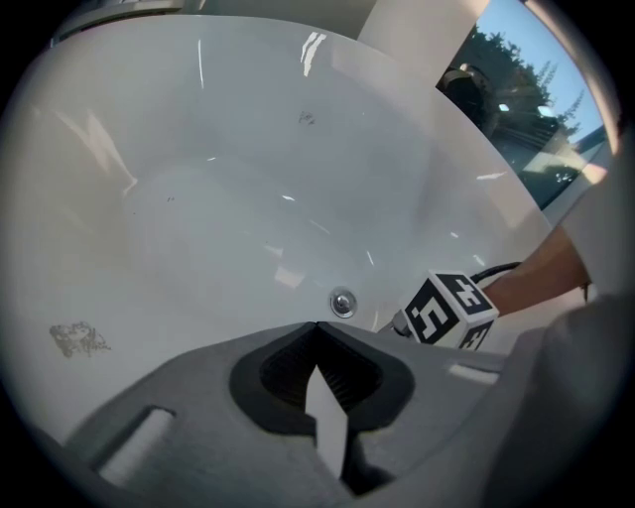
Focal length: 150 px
Prompt: From this vantage point, how far off is the spot at (x=314, y=120)?
Response: ~24.8 centimeters

Prompt: If I'm looking through this camera, how far away is the spot at (x=317, y=162)?
Response: ~29.0 centimeters

Prompt: Give me the range from the camera to the spot at (x=181, y=257).
Response: ~26.6 centimeters

Prompt: Quick one: depth of the spot at (x=312, y=313)?
Response: ~31.1 centimeters

Prompt: Find the depth of the spot at (x=296, y=301).
Response: ~30.8 centimeters

Prompt: Is the spot at (x=197, y=280) farther from the camera than the spot at (x=444, y=298), or is it the other way around?
Response: the spot at (x=197, y=280)

Prompt: Please give distance of the spot at (x=317, y=162) from the spot at (x=312, y=313).
Response: ~32.5 centimeters

Prompt: In three-dimensional space, how far apart are the spot at (x=181, y=257) and the spot at (x=296, y=301)?
Response: ~27.9 centimeters

